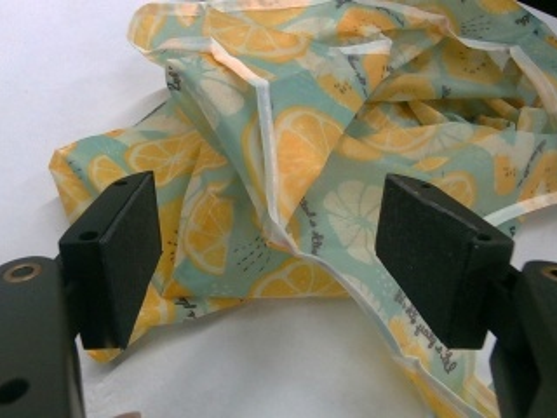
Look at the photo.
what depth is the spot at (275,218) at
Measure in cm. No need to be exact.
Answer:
12 cm.
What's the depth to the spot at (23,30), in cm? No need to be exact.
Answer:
27 cm.
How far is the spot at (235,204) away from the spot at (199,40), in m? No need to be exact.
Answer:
0.07 m.
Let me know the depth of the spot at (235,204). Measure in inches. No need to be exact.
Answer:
6 in.
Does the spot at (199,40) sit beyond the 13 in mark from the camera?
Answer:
No.
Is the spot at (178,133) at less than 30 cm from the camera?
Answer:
Yes.
